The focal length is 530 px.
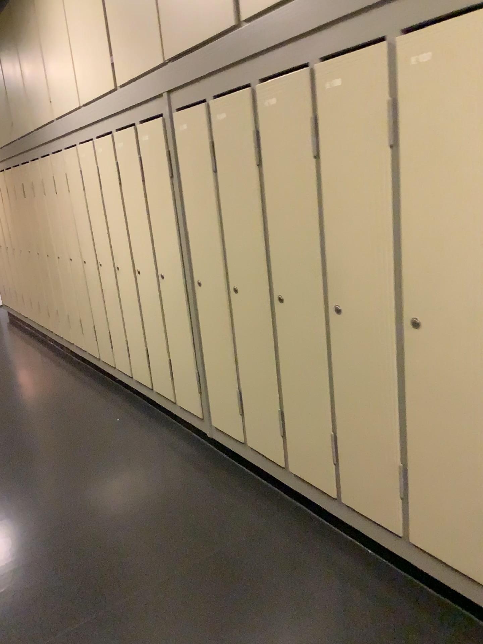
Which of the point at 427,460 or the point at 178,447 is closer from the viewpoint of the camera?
the point at 427,460

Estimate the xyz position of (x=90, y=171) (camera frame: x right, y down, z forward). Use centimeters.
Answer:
(-99, -95, 354)

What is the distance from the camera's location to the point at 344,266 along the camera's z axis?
1.79 metres

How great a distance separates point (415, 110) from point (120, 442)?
242 cm

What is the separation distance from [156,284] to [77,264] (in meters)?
1.37

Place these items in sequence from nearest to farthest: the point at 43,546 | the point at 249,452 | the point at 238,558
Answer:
the point at 238,558
the point at 43,546
the point at 249,452

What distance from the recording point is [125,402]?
368cm

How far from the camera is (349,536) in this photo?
210 cm

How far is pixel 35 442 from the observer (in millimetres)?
3230

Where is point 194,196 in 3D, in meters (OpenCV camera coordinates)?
(-0.22, -0.56, 2.50)

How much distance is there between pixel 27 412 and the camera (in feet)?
12.1

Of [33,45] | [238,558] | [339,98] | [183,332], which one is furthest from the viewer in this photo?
[33,45]

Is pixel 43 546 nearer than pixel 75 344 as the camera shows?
Yes

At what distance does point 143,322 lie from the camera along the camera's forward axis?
131 inches

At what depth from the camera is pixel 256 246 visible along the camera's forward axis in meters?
2.17

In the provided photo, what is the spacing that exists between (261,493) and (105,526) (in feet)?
2.34

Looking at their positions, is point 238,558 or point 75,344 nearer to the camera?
point 238,558

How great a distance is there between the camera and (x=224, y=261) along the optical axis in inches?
94.5

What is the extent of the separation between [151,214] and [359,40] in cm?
162

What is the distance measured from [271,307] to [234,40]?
1025 mm

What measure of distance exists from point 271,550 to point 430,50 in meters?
1.80

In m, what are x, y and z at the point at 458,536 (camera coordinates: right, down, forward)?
(0.67, 0.68, 1.64)

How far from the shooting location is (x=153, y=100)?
2.65 m
